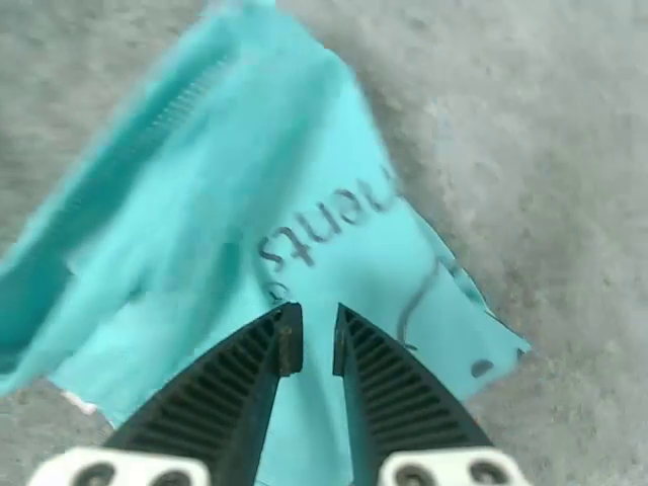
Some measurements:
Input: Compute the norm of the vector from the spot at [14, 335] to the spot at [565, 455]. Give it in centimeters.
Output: 24.2 centimeters
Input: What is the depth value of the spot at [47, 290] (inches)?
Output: 6.2 inches
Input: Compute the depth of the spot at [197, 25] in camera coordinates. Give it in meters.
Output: 0.159 meters
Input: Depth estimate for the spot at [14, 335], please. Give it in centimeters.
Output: 15.7 centimeters
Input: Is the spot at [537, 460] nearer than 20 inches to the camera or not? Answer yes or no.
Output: yes
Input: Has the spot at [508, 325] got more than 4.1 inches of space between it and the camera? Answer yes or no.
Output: yes
